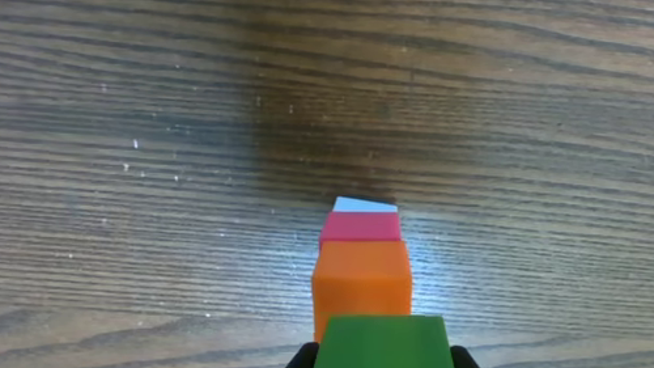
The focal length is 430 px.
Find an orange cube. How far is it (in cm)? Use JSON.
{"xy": [361, 282], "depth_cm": 10.9}
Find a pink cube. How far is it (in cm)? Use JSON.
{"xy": [361, 227], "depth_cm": 13.9}
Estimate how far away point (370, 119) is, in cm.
17.1
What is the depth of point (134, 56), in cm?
16.2
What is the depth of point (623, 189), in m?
0.182
